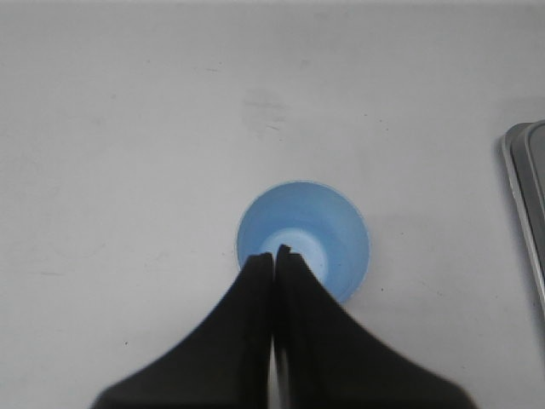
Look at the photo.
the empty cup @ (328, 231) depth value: 0.29 m.
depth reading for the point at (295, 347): 0.08 m.
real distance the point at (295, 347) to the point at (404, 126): 0.30 m.
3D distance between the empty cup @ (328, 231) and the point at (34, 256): 0.21 m.
